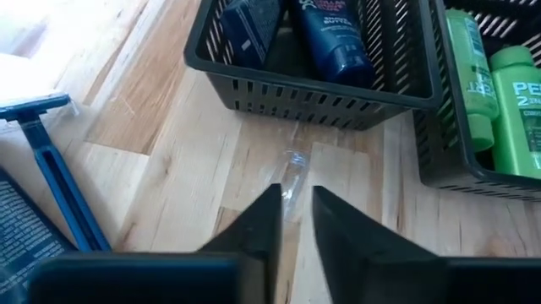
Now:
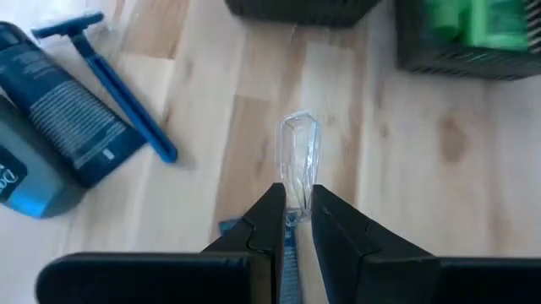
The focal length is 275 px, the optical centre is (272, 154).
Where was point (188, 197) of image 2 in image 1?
out of view
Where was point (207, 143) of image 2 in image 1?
hidden
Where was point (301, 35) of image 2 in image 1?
[305, 134]
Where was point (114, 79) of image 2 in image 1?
[64, 179]
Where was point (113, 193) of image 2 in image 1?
out of view
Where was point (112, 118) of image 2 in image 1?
[47, 236]
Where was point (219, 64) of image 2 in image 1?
[204, 164]
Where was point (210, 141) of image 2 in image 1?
hidden
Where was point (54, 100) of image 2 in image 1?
out of view
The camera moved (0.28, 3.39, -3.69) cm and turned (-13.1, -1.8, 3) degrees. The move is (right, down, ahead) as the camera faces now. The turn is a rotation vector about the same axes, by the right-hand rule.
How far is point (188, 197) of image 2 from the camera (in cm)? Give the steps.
In image 1: out of view, so can't triangulate
Depth ≈ 16.8 cm
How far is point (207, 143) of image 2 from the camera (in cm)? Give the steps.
In image 1: hidden, so can't triangulate
Depth ≈ 17.5 cm
